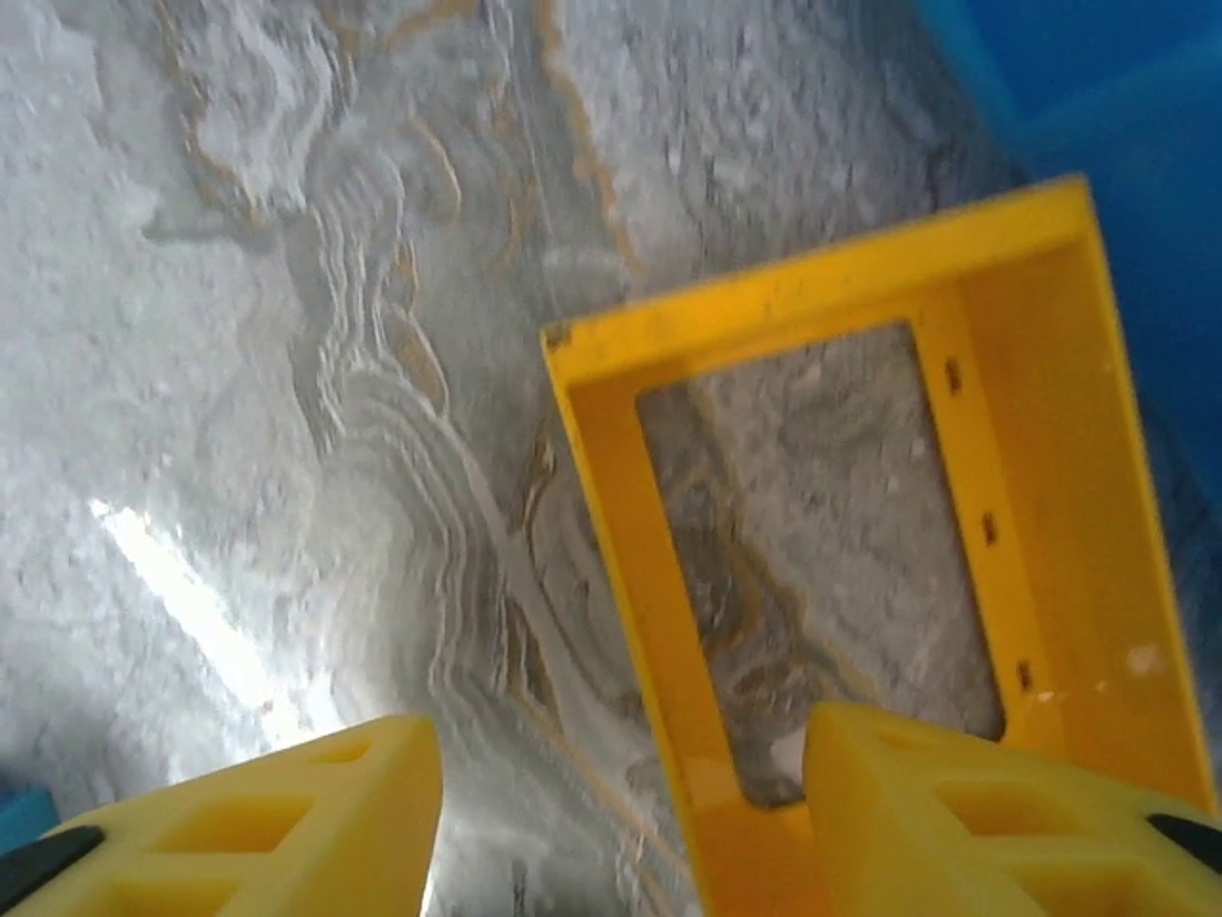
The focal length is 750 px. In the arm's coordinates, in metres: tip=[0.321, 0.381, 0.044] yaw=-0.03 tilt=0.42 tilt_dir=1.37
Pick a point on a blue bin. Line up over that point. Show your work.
Blue bin: pixel (1096, 86)
Going straight down, the gripper lands at: (609, 679)
Error right in the image: about 0.051 m
Error up in the image: about 0.075 m
Image right, in the arm's axes = (cos(yaw), sin(yaw)) = (cos(-0.03), sin(-0.03)) = (1.000, -0.030)
Image up, in the arm's axes = (-sin(yaw), cos(yaw)) = (0.030, 1.000)
Move = error right * image right + error up * image up = 0.051 * (1.000, -0.030) + 0.075 * (0.030, 1.000) = (0.053, 0.073) m
New position = tip + move = (0.321, 0.381) + (0.053, 0.073) = (0.374, 0.454) m
Length of the move = sqrt(0.053^2 + 0.073^2) = 0.090 m
Already lined up (within 0.02 m)? 0.090 >= 0.02, so no
